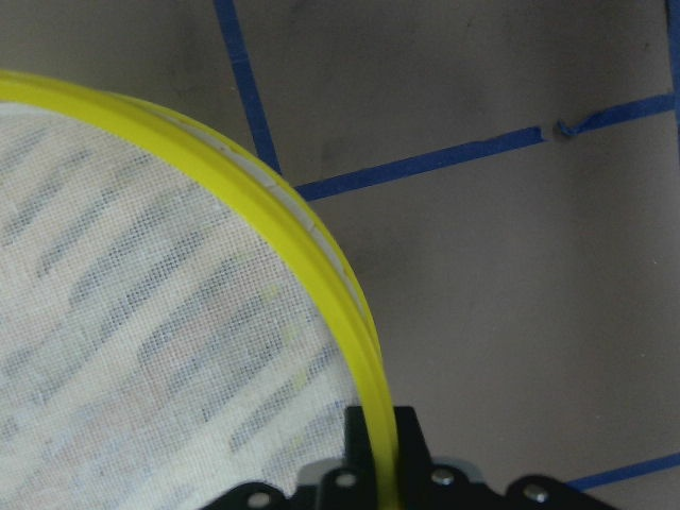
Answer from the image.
Out of pixel (612,44) and pixel (388,438), closest to the camera is pixel (388,438).
Out of pixel (45,359) and pixel (578,424), closest to the camera is pixel (45,359).
Out of pixel (610,418) and pixel (448,475), closest to the camera is pixel (448,475).
The range from the camera to pixel (203,203) is 17.3 centimetres.
Taking depth into account, pixel (612,44) and pixel (45,359) are 32.2 centimetres apart.
Pixel (610,418) lies at a distance from pixel (388,438) of about 25.5 centimetres.
The vector from pixel (448,475) to pixel (578,424) has a length of 25.8 centimetres.
